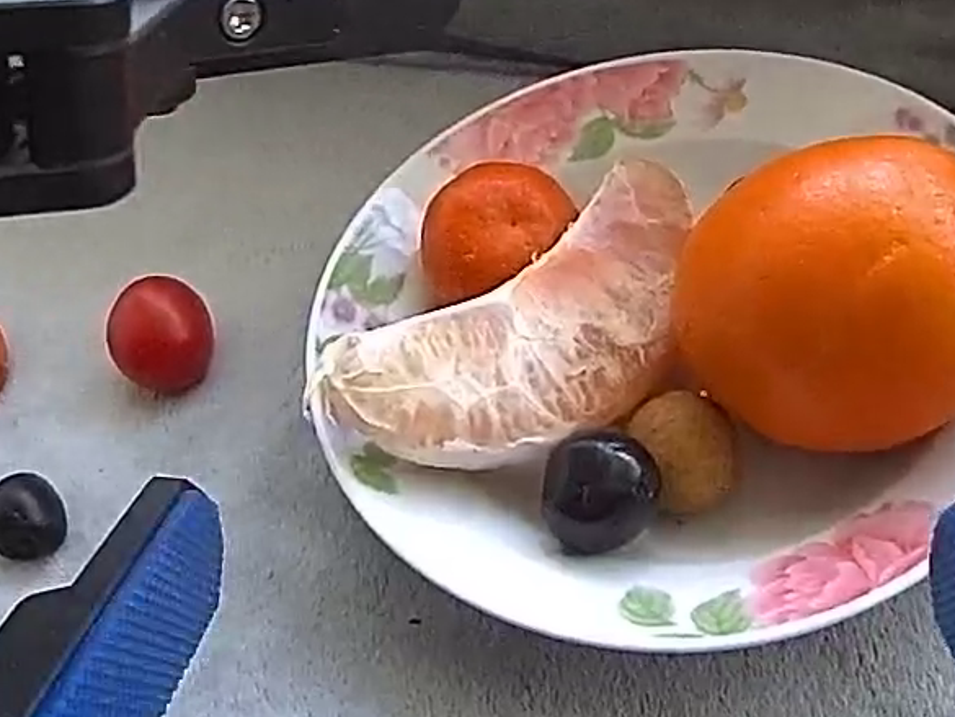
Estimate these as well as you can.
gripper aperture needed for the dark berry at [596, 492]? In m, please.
0.022 m.
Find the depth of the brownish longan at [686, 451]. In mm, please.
203 mm.
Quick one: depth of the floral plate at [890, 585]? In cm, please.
16.4 cm.
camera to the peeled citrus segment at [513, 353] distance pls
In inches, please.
8.2 in.
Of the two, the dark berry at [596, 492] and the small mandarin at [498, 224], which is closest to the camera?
The dark berry.
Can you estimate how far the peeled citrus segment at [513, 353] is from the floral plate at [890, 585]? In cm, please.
9.0 cm.
